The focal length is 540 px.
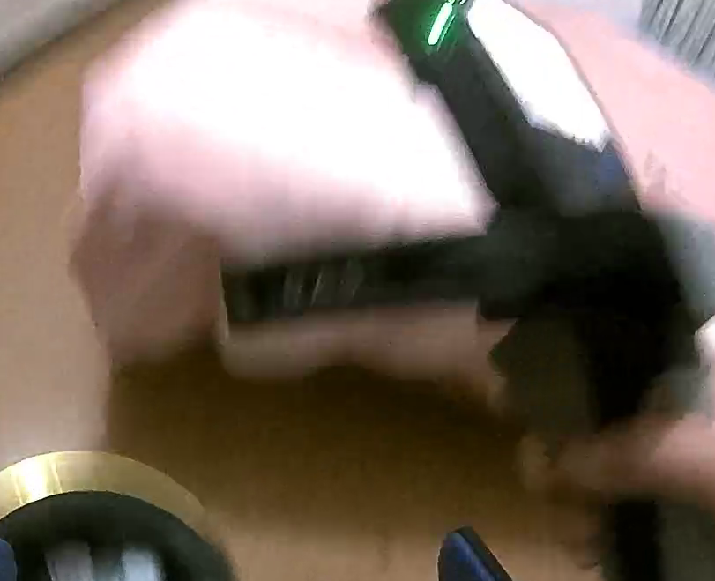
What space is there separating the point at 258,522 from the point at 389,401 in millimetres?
304

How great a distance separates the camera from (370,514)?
2.325ft

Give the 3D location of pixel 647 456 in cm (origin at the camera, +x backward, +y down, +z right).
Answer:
(-15.3, 4.7, 9.8)

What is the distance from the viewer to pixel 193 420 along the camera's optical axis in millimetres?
709

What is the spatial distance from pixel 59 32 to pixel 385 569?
5.138ft

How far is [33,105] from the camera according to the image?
113.1cm

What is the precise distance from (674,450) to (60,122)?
133.5 centimetres

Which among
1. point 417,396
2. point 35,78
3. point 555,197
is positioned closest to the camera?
point 555,197

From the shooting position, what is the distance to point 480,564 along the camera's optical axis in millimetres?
97

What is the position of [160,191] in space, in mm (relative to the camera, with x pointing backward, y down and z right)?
(-482, -98, -181)

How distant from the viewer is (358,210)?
512 mm

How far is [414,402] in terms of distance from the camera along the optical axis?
874 millimetres

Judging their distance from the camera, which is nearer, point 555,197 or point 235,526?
point 555,197

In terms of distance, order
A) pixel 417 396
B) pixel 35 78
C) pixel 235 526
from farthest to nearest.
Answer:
1. pixel 35 78
2. pixel 417 396
3. pixel 235 526

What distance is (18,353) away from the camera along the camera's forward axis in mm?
669

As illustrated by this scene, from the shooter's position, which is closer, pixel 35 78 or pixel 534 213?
pixel 534 213

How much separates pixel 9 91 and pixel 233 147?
3.494 feet

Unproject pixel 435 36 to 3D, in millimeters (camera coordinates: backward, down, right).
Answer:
(-171, -88, 31)

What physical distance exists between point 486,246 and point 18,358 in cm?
73.7

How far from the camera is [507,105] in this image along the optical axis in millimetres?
158

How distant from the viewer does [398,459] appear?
78.7cm

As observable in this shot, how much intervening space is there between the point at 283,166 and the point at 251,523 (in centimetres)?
44.3

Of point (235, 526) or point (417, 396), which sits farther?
point (417, 396)
